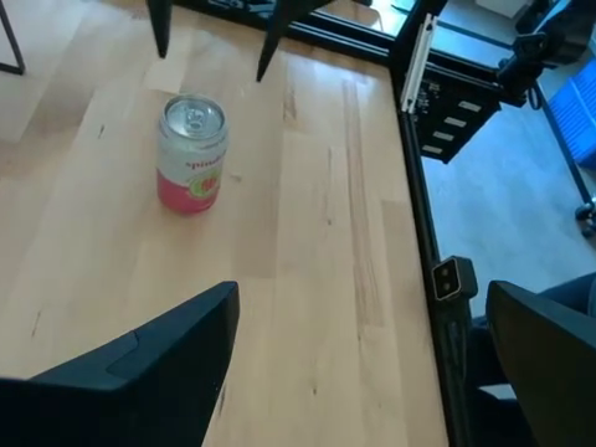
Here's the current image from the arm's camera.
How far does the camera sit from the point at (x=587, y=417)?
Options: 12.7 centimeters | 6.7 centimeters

6.7 centimeters

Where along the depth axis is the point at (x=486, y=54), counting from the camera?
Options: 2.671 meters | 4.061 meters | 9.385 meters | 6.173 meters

2.671 meters

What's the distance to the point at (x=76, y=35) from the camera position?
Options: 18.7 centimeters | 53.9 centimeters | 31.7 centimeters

53.9 centimeters

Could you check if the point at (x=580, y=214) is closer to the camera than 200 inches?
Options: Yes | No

Yes

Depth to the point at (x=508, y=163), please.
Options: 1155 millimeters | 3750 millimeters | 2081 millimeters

2081 millimeters

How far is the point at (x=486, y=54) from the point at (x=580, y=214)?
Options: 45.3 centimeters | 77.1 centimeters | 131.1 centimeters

131.1 centimeters

